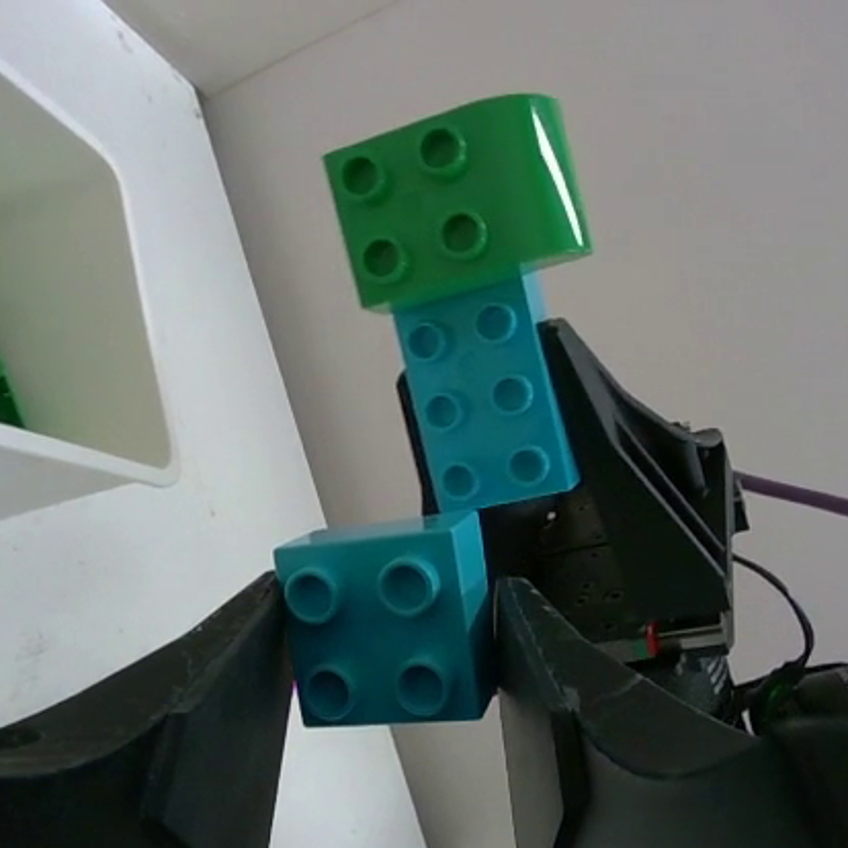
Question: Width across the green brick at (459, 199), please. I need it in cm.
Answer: I'd put it at 3.2 centimeters.

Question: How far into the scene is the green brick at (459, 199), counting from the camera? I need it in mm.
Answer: Roughly 154 millimeters from the viewpoint.

